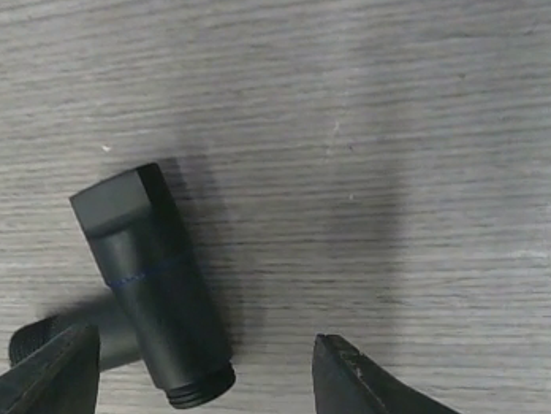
What direction, left or right, puts the gripper in line with the small black T-shaped fitting @ (x=149, y=286)? Answer in JSON. -> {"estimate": "left"}
How far to go forward till I'm level with the small black T-shaped fitting @ (x=149, y=286) in centimeters? Answer in JSON. -> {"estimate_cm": 1.7}
